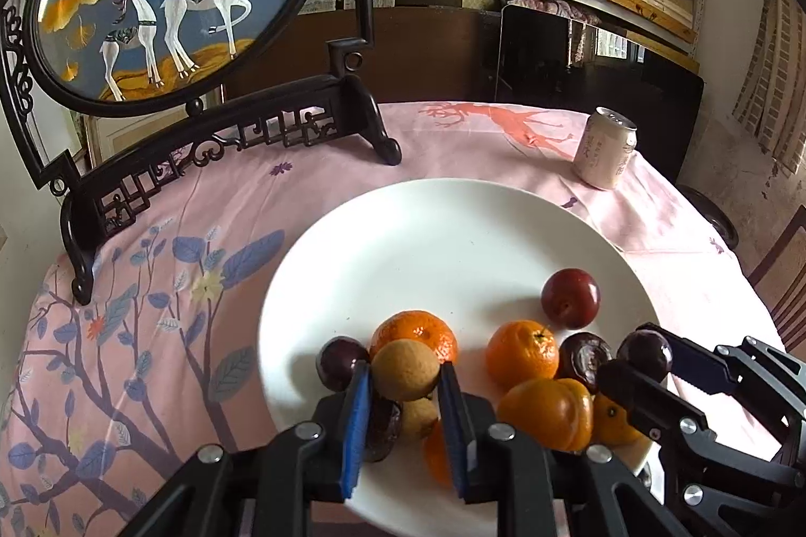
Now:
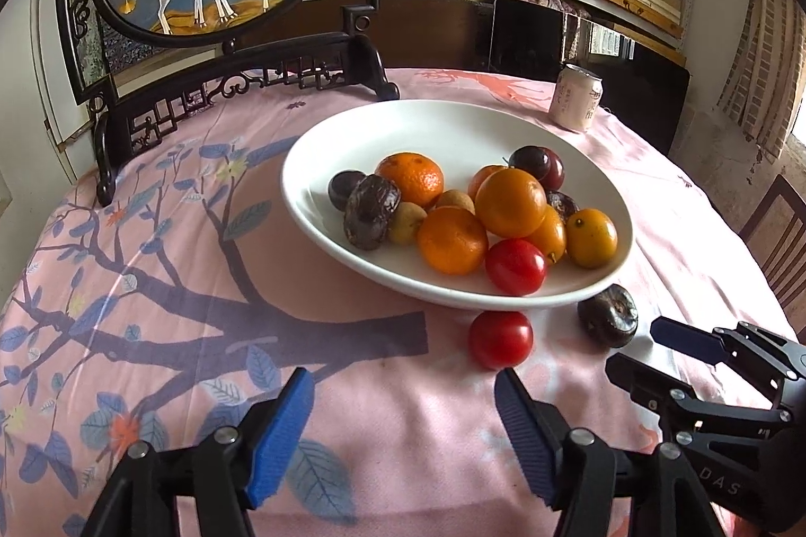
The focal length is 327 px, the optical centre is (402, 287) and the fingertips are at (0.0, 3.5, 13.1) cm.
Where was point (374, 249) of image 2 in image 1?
[378, 461]
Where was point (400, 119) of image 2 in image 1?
[404, 211]
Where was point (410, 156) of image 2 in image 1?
[414, 325]
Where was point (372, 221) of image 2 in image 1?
[371, 449]
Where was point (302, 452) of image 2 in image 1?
out of view
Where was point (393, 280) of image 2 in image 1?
[394, 531]
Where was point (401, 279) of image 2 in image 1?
[403, 530]
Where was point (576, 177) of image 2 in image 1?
[611, 290]
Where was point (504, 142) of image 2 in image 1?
[528, 237]
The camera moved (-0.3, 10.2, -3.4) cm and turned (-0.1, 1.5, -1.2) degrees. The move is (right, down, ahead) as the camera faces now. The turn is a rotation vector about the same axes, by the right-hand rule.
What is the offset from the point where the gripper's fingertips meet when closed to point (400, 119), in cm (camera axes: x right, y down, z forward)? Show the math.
Match in image 1: (404, 211)
Lens distortion: too large to triangulate
Estimated depth ≈ 28.3 cm
Right of the camera ≈ -0.2 cm
Down from the camera ≈ -16.0 cm
Offset = (right, down, depth) − fingertips = (-0.2, -16.0, 28.3) − (0.0, 3.5, 13.1) = (-0.2, -19.5, 15.2) cm
If I closed now, would that point be between the fingertips? no
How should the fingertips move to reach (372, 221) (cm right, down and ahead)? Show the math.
Match in image 1: (371, 449)
Lens distortion: small
Without the rotation = (371, 449) rotated by (0.1, -1.5, 1.2) degrees = (359, 448)
Shift in y = 448 − 221 = 227 px
Pixels from centre = 448 − 287 = 161 px
Depth = (focal length × move down − pixels from centre × move ahead) ÷ shift = (327 × 10.2 − 161 × (-3.4)) ÷ 227 = (3335.4 − (-547.4)) ÷ 227 = 3882.8 ÷ 227 = 17.1 cm
Right of the camera = (x − centre x) × depth ÷ focal length = (372 − 402) × 17.1 ÷ 327 = -1.6 cm
Down from the camera = (y − centre y) × depth ÷ focal length = (221 − 287) × 17.1 ÷ 327 = -3.5 cm
Offset = (right, down, depth) − fingertips = (-1.6, -3.5, 17.1) − (0.0, 3.5, 13.1) = (-1.6, -7.0, 4.0) cm
If I closed now, would that point be between the fingertips? no
